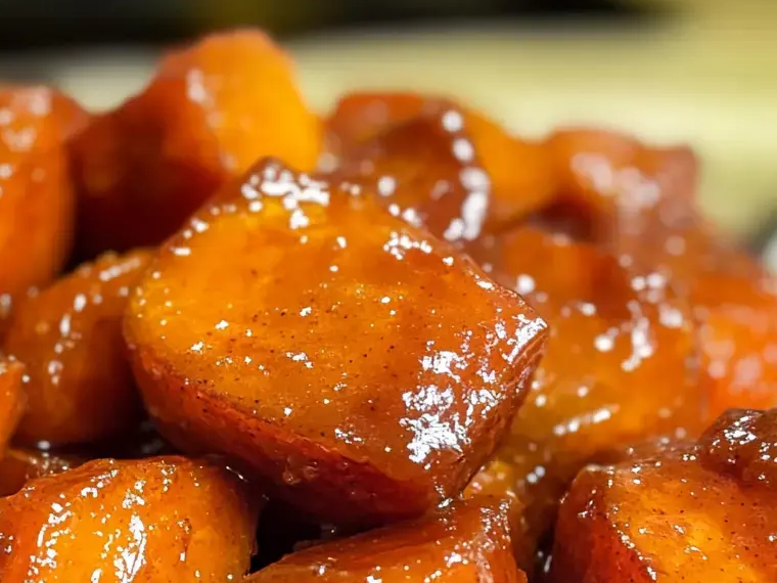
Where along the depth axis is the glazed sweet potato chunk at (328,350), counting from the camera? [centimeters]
~20.1 centimetres

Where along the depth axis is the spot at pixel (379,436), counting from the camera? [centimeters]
~19.3 centimetres

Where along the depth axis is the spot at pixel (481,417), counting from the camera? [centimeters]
~19.6 centimetres

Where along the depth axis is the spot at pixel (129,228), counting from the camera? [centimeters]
~25.2 centimetres

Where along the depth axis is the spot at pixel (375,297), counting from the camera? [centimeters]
~20.4 centimetres

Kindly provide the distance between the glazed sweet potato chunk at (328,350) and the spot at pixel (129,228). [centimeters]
~6.0 centimetres

